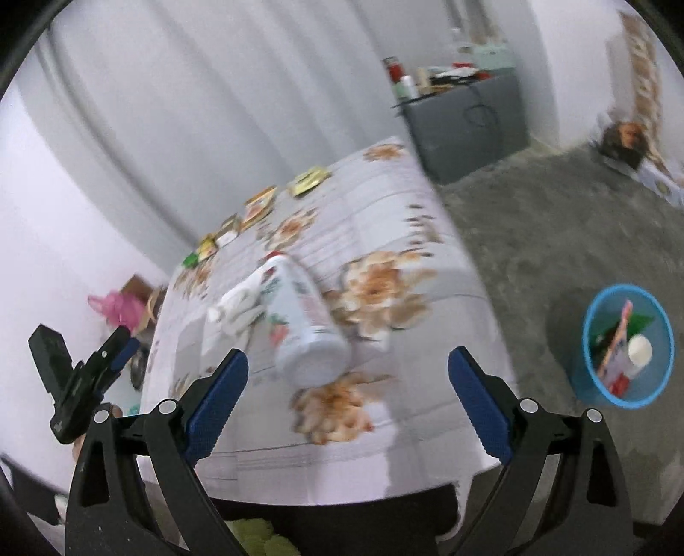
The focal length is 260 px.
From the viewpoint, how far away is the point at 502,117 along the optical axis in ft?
2.728

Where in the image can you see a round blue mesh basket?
(657, 384)

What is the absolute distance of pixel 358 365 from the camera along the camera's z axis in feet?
0.777

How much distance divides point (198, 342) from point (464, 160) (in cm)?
114.4

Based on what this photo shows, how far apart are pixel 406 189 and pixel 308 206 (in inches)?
7.59

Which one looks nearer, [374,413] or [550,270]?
[374,413]

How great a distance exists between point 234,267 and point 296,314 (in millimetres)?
314

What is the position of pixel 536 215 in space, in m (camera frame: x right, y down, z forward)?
(0.680, -0.239, 0.754)

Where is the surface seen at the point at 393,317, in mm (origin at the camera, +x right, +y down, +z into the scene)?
(43, 34, 249)

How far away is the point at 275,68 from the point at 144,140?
2.239 ft

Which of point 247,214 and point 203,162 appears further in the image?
point 203,162

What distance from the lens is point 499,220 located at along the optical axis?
827mm

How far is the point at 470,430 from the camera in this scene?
159 millimetres

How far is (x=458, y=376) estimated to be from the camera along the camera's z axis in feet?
0.322

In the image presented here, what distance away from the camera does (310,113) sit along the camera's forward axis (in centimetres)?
91.4

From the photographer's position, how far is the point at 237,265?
48.4 centimetres

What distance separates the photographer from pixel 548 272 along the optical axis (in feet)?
2.071
